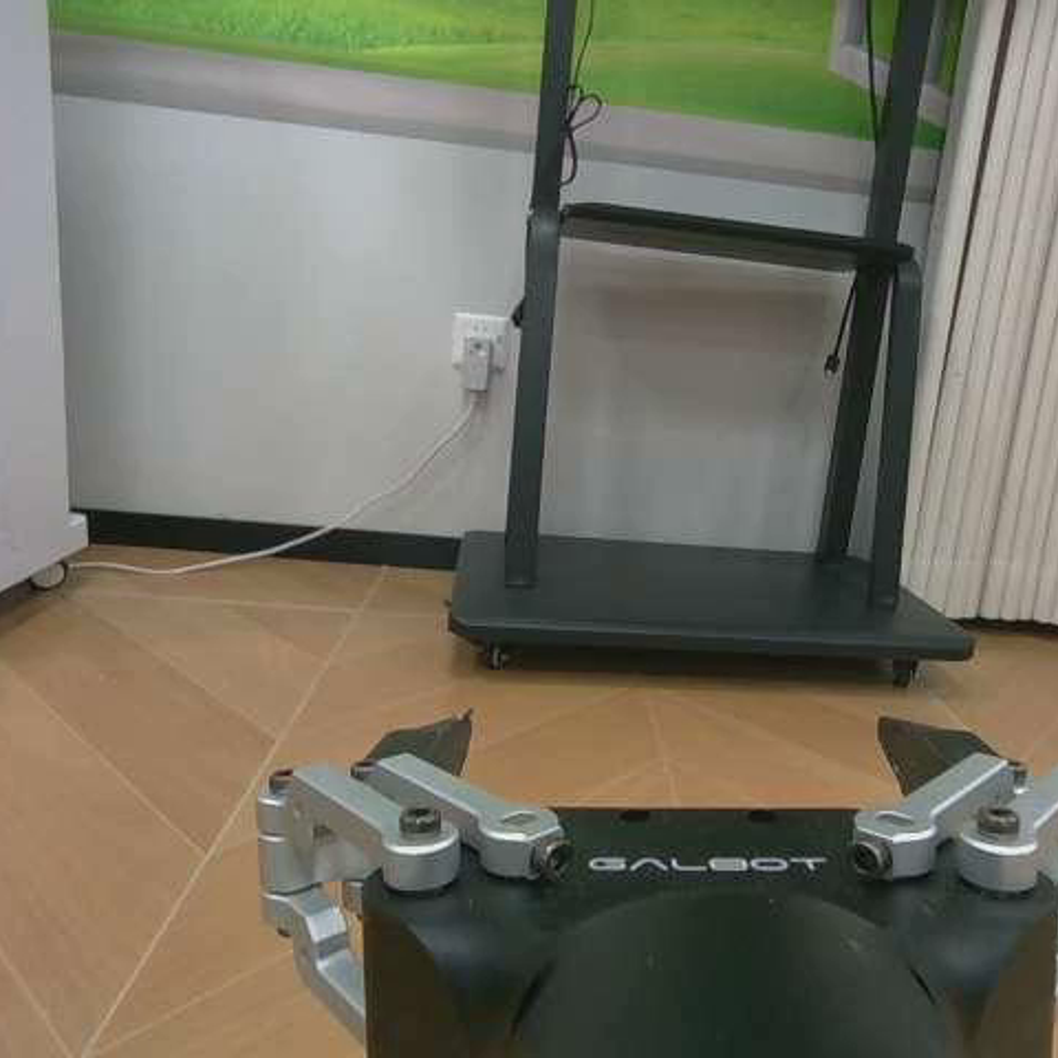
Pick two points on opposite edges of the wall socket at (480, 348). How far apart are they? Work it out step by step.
Physical span ≈ 12.4 cm
Endpoints: (480, 316), (480, 391)
Span in pixels = 391 - 316 = 75 px
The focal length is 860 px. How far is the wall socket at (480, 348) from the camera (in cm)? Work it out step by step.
Depth = focal length · physical span / span in pixels = 860 · 12.4 / 75 = 142.2 cm
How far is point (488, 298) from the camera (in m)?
1.385
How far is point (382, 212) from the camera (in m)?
1.337
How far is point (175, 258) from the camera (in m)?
1.323
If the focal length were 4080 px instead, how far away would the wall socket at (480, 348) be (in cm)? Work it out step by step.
Depth = focal length · physical span / span in pixels = 4080 · 12.4 / 75 = 674.6 cm
